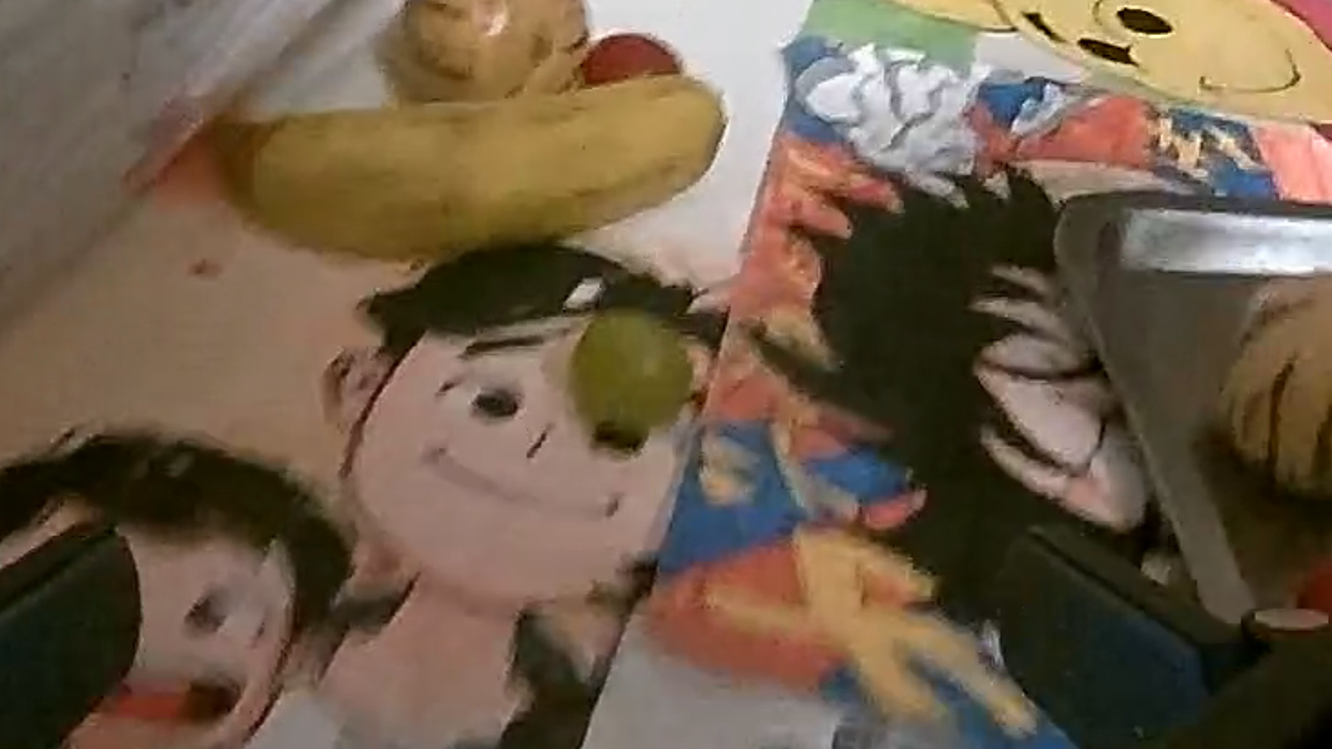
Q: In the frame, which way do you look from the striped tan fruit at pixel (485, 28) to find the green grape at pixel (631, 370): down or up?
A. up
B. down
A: B. down
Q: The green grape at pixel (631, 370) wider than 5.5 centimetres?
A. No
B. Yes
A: A. No
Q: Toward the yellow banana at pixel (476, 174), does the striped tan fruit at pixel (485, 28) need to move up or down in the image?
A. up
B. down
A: B. down
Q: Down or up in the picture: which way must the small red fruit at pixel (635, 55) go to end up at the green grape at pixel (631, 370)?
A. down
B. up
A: A. down
